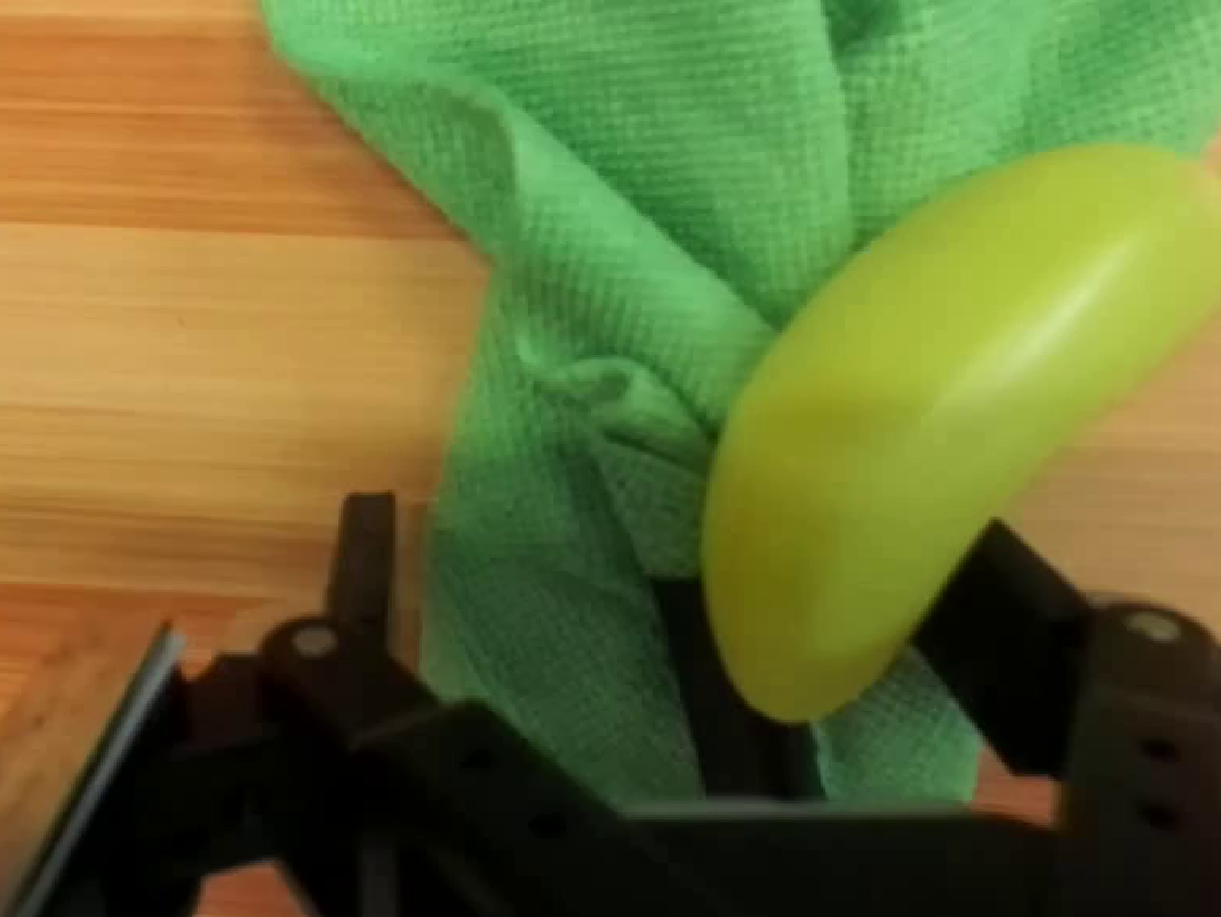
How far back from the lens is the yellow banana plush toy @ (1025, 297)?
13.2 centimetres

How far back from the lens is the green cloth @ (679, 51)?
15.0 centimetres

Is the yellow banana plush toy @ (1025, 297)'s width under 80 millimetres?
yes

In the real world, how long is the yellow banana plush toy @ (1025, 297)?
7.9 centimetres

